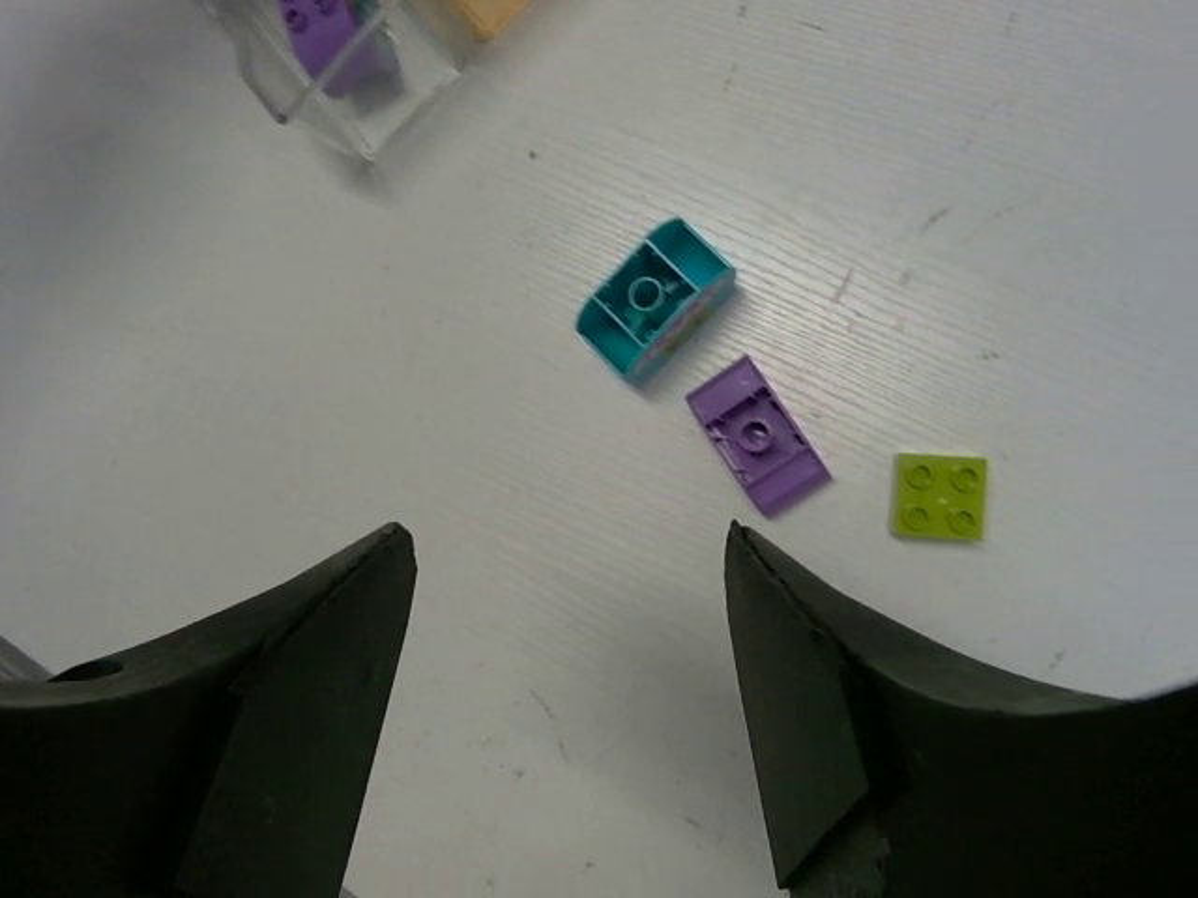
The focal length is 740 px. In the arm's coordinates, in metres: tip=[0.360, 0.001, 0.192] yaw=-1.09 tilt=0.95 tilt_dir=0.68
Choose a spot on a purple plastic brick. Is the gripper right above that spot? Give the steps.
Purple plastic brick: pixel (738, 410)
Where the gripper would land: (695, 510)
Gap right in the image ≈ 0.020 m
Gap up in the image ≈ 0.043 m
Image right, in the arm's axes = (cos(yaw), sin(yaw)) = (cos(-1.09), sin(-1.09)) = (0.462, -0.887)
Image up, in the arm's axes = (-sin(yaw), cos(yaw)) = (0.887, 0.462)
Move = gap right · image right + gap up · image up = 0.020 · (0.462, -0.887) + 0.043 · (0.887, 0.462) = (0.047, 0.002) m
New position = tip + move = (0.360, 0.001) + (0.047, 0.002) = (0.407, 0.003) m
Length of the move = √(0.047² + 0.002²) = 0.047 m
Lined up (within 0.02 m)? 0.047 ≥ 0.02, so no
